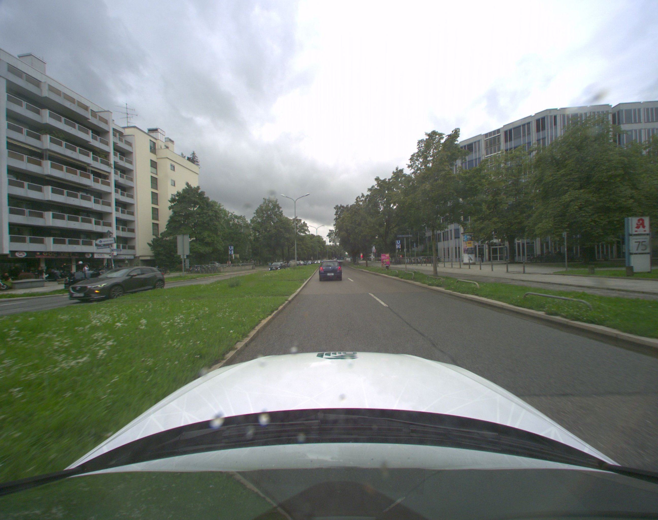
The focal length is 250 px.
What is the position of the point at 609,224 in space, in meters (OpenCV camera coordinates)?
(21.45, -2.62, 19.17)

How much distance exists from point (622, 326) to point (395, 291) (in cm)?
725

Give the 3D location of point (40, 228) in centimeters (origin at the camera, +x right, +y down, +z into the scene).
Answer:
(-3333, -343, 2802)

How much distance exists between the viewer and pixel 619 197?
18453 millimetres

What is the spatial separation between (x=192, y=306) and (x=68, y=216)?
35.6 metres

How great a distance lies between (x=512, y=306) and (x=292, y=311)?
20.6 ft

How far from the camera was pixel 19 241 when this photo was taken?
2535cm

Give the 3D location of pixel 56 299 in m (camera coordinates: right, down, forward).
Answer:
(-15.11, 2.19, 13.42)

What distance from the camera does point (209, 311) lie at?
230 inches

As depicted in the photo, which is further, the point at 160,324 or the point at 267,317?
the point at 267,317

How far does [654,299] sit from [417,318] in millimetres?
6659

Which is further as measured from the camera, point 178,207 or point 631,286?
point 178,207

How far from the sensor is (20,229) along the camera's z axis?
2659 centimetres

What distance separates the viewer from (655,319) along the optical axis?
15.1 ft

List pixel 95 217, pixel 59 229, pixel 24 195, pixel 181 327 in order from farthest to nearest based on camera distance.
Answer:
pixel 95 217 → pixel 59 229 → pixel 24 195 → pixel 181 327

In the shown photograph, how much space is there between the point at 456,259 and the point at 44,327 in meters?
53.0

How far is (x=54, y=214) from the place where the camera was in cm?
2769

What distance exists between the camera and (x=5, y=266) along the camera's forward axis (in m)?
28.4

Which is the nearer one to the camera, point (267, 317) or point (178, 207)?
point (267, 317)

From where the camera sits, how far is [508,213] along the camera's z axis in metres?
29.5

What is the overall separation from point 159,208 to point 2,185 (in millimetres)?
21717

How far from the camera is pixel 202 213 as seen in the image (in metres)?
41.8

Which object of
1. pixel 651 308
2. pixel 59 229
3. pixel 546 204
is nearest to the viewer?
pixel 651 308
